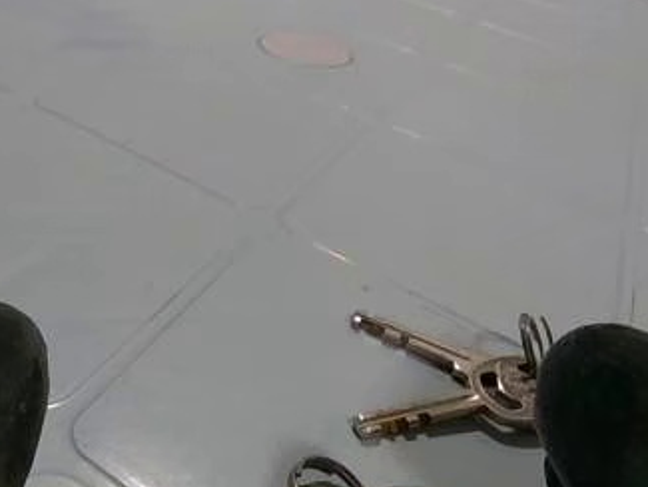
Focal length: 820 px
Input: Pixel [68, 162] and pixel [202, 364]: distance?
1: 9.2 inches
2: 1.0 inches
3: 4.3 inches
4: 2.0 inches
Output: 3
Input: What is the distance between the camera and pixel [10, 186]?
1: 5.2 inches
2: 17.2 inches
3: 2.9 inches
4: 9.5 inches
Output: 4
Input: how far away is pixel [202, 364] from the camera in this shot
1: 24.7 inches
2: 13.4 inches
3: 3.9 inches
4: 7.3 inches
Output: 4
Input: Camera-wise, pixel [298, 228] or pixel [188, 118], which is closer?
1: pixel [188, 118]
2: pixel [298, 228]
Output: 2
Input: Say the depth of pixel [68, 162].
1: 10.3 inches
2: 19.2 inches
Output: 1
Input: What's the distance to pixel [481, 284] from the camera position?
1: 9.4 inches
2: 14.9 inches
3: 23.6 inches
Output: 1
